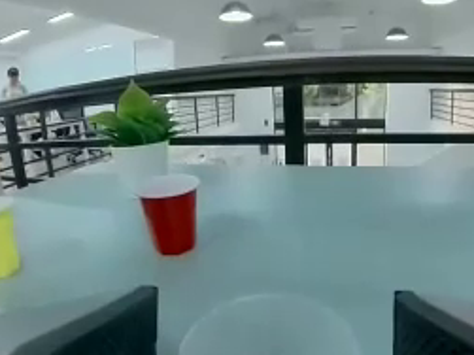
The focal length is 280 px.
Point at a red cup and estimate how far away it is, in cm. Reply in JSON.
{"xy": [167, 197], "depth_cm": 29.8}
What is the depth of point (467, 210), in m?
0.401
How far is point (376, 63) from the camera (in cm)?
75.9
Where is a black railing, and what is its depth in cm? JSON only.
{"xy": [180, 84], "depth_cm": 88.6}
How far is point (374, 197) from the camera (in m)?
0.482
